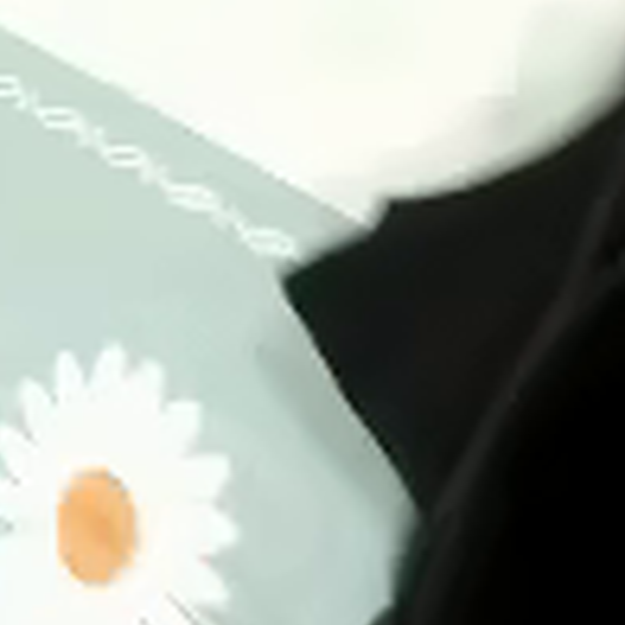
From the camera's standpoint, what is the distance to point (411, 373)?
409 millimetres

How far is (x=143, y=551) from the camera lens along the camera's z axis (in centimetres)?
46.7

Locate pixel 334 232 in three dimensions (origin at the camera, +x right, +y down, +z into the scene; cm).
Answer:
(0.7, -2.3, 43.2)

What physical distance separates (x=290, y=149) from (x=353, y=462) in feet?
0.32

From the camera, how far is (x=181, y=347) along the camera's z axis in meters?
0.46

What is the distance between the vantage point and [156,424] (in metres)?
0.47

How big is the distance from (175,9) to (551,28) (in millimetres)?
136

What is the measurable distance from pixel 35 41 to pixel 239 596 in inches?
8.25

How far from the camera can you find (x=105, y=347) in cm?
48.5

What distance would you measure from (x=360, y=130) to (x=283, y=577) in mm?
134

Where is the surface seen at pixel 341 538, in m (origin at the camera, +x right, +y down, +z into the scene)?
(0.008, 0.066, 0.420)

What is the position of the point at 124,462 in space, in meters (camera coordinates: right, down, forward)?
(-0.061, 0.049, 0.475)

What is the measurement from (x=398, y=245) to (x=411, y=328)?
0.079 feet

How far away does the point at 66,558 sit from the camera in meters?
0.49

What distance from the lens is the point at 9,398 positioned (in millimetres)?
510

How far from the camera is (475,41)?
41.7cm

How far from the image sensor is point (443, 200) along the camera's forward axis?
0.41m

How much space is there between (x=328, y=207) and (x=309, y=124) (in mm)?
28
